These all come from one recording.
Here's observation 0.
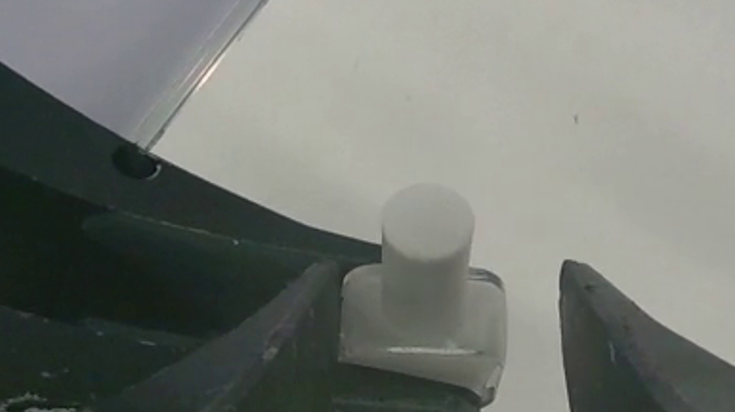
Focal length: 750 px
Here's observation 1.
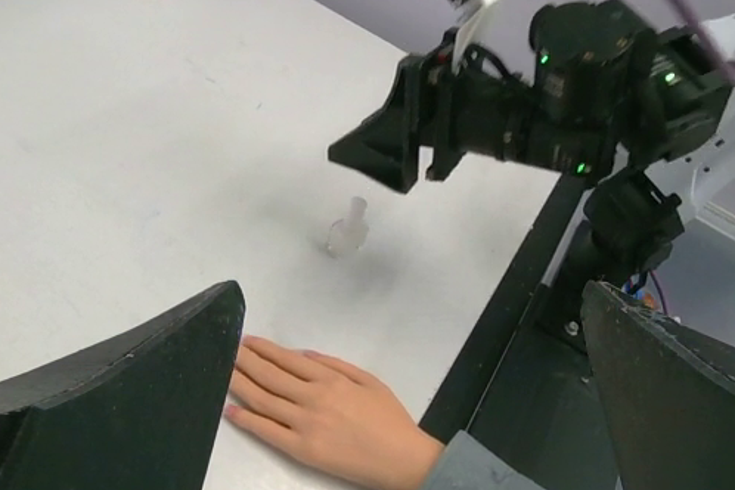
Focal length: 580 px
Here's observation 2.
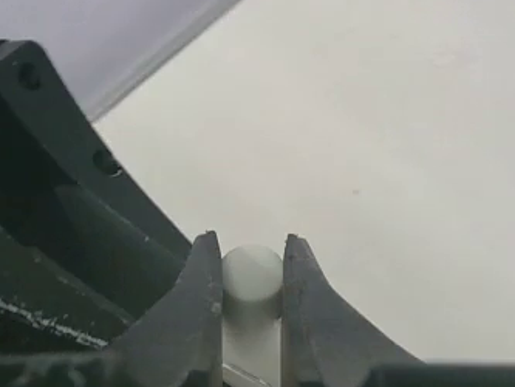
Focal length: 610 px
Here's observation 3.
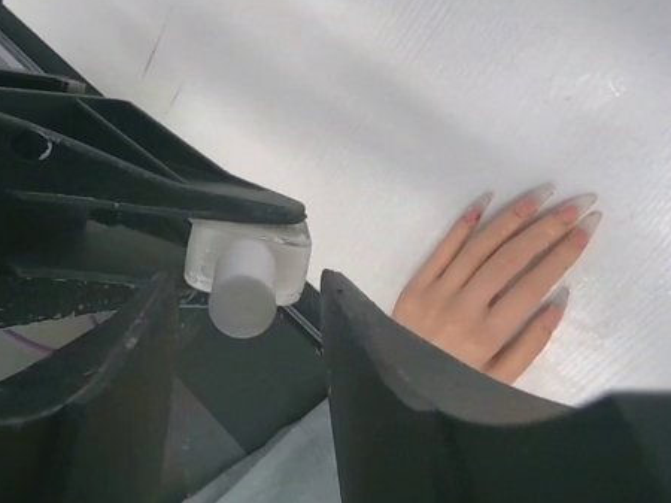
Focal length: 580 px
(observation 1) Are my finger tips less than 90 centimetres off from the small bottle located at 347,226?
Yes

